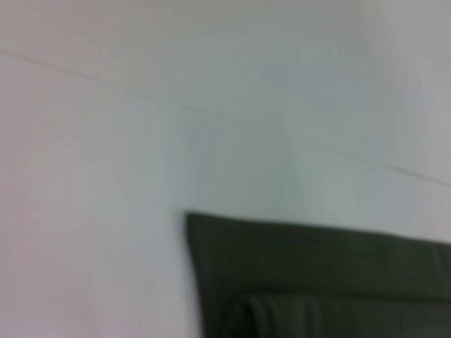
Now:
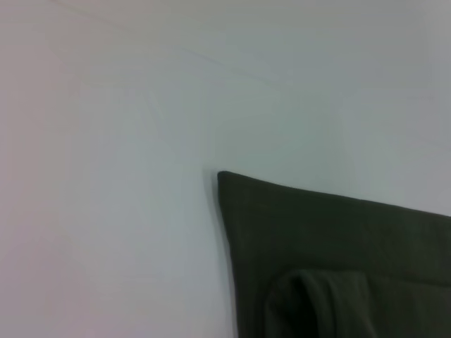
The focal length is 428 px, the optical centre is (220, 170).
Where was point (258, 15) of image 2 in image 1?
[219, 53]
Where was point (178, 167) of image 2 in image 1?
[150, 207]
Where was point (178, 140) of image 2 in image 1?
[150, 181]
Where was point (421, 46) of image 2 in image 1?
[367, 70]
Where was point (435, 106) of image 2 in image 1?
[379, 128]
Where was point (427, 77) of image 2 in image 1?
[372, 99]
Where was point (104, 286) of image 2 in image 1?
[90, 322]
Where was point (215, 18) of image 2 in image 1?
[179, 59]
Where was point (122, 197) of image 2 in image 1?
[102, 240]
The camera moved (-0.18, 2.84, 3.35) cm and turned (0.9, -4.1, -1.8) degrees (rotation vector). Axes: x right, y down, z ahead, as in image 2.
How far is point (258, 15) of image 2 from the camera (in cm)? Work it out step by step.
Match in image 1: (219, 53)
Lens distortion: small
Corrected for the turn = (219, 53) rotated by (-0.9, 4.1, 1.8) degrees = (253, 60)
Disparity in y = 60 - 15 = 45 px
Pixels from centre = 60 - 170 = -110 px
Depth = (focal length * move down - pixels from centre * move ahead) / disparity = (428 * 2.84 - (-110) * 3.35) / 45 = (1215.52 - (-368.5)) / 45 = 1584.02 / 45 = 35.2 cm
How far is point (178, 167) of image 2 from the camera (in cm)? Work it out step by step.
Match in image 1: (150, 207)
Lens distortion: small
Corrected for the turn = (150, 207) rotated by (-0.9, 4.1, 1.8) degrees = (180, 212)
Disparity in y = 212 - 167 = 45 px
Pixels from centre = 212 - 170 = 42 px
Depth = (focal length * move down - pixels from centre * move ahead) / disparity = (428 * 2.84 - 42 * 3.35) / 45 = (1215.52 - 140.7) / 45 = 1074.82 / 45 = 23.9 cm
